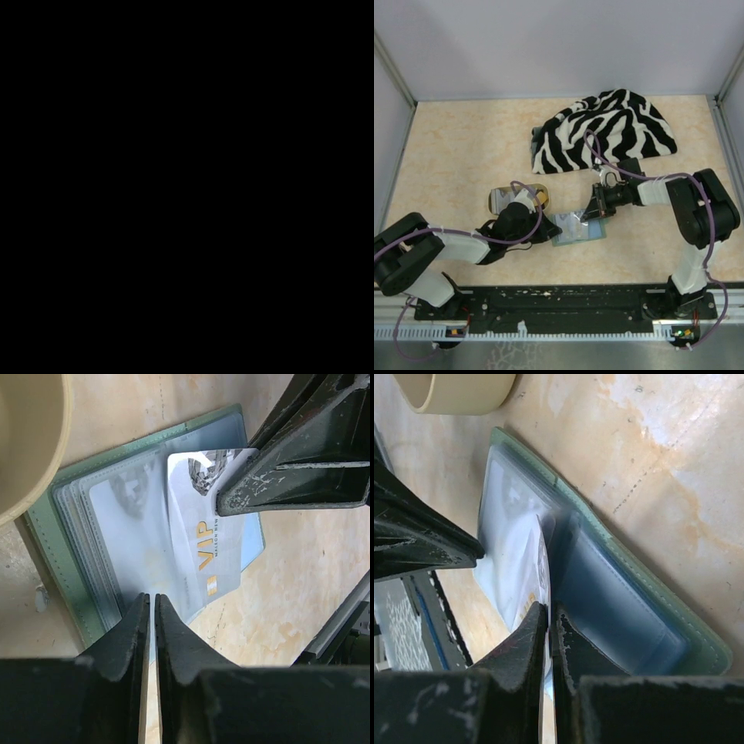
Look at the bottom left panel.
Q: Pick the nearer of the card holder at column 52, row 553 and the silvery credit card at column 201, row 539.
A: card holder
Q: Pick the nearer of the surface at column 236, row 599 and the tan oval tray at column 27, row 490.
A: tan oval tray at column 27, row 490
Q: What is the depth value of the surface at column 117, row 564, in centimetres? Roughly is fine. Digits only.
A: 15
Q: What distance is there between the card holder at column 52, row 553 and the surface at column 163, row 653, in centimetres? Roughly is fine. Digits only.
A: 7
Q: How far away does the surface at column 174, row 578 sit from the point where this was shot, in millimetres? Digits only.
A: 176
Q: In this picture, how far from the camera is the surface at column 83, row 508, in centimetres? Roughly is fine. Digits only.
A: 13
